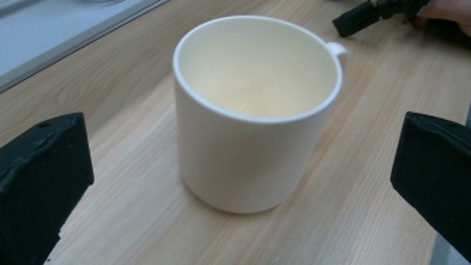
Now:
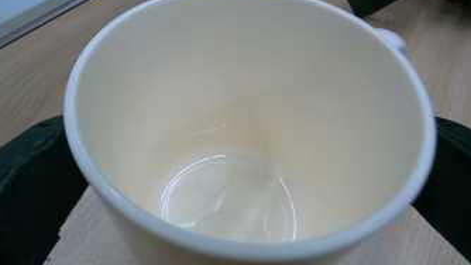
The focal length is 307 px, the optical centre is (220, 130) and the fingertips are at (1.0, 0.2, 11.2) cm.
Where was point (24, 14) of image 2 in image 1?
[94, 28]
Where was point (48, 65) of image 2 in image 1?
[114, 61]
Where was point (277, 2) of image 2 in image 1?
[273, 24]
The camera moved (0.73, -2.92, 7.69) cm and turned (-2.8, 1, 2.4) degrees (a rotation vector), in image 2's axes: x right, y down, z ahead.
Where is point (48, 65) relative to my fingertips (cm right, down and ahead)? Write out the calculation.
In image 1: (114, 61)
Lens distortion: small
With the camera's turn undone = (114, 61) rotated by (2.8, -1, -2.4) degrees = (103, 49)
Disparity in x = 103 - 48 = 55 px
Pixels from centre = 103 - 220 = -117 px
Depth = (focal length · move right - pixels from centre · move ahead) / disparity = (307 · 0.73 - (-117) · 7.69) / 55 = (224.11 - (-899.73)) / 55 = 1123.84 / 55 = 20.4 cm
Right of the camera = (x - centre x) · depth / focal length = (48 - 220) · 20.4 / 307 = -11.4 cm
Down from the camera = (y - centre y) · depth / focal length = (65 - 130) · 20.4 / 307 = -4.3 cm
Offset = (right, down, depth) - fingertips = (-11.4, -4.3, 20.4) - (1.0, 0.2, 11.2) = (-12.4, -4.5, 9.2) cm
Between the fingers? no
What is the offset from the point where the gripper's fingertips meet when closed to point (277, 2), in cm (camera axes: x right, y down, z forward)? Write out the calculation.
In image 1: (273, 24)
Lens distortion: small
With the camera's turn undone = (273, 24) rotated by (2.8, -1, -2.4) degrees = (264, 5)
Disparity in x = 264 - 277 = -13 px
Pixels from centre = 264 - 220 = 44 px
Depth = (focal length · move right - pixels from centre · move ahead) / disparity = (307 · 0.73 - 44 · 7.69) / (-13) = (224.11 - 338.36) / (-13) = -114.25 / (-13) = 8.8 cm
Right of the camera = (x - centre x) · depth / focal length = (277 - 220) · 8.8 / 307 = 1.6 cm
Down from the camera = (y - centre y) · depth / focal length = (2 - 130) · 8.8 / 307 = -3.7 cm
Offset = (right, down, depth) - fingertips = (1.6, -3.7, 8.8) - (1.0, 0.2, 11.2) = (0.6, -3.9, -2.4) cm
Between the fingers? no
